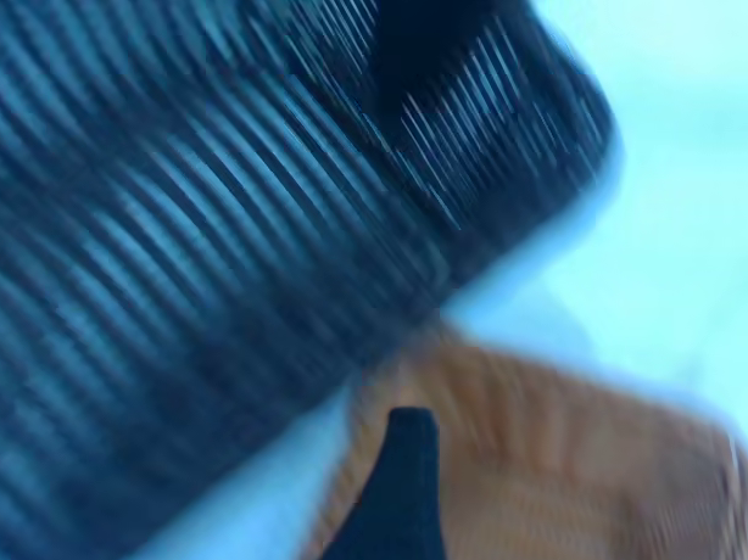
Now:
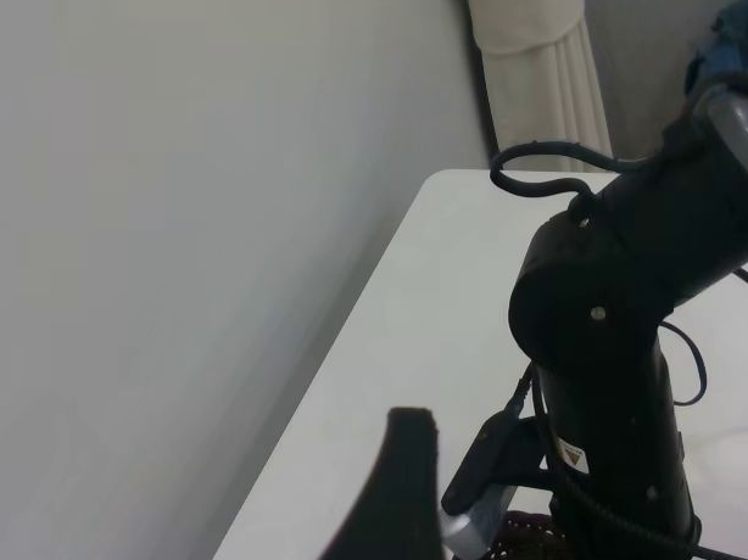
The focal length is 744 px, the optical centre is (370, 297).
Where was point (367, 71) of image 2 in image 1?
out of view
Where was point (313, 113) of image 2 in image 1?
out of view
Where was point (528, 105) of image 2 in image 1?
out of view
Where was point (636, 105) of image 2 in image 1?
out of view
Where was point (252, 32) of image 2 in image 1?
out of view
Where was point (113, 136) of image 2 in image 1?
out of view
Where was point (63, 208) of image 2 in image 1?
out of view
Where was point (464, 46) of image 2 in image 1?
out of view
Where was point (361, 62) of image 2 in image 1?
out of view
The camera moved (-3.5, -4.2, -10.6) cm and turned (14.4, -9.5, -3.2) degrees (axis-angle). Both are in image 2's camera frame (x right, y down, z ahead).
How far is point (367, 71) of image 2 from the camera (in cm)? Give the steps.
In image 1: out of view, so can't triangulate
Depth ≈ 105.4 cm
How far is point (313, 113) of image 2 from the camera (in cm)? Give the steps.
In image 1: out of view, so can't triangulate
Depth ≈ 95.8 cm
